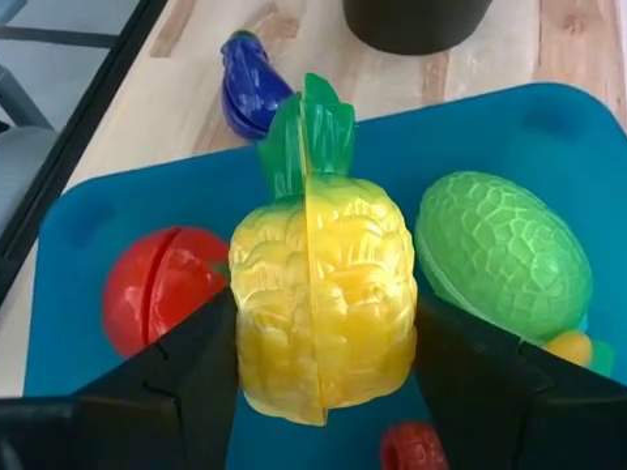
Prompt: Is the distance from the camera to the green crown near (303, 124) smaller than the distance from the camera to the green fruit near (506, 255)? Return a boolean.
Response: true

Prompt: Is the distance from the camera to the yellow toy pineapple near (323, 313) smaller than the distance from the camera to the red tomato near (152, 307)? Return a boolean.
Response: true

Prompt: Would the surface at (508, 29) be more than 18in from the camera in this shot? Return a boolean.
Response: false

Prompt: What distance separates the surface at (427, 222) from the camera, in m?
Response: approximately 0.158m

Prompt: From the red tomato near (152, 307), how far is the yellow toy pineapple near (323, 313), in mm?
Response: approximately 72mm

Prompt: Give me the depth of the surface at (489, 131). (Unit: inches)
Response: approximately 6.1in

